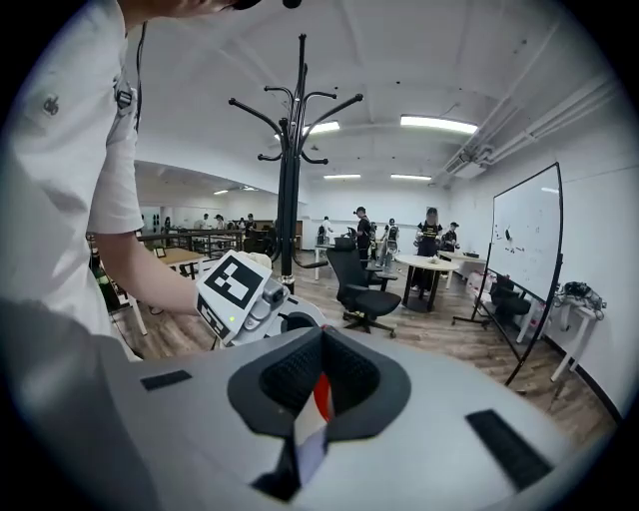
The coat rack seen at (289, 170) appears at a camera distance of 0.4 m.
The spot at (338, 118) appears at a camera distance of 2.6 m.
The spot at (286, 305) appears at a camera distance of 0.2 m.
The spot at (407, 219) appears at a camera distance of 4.9 m.
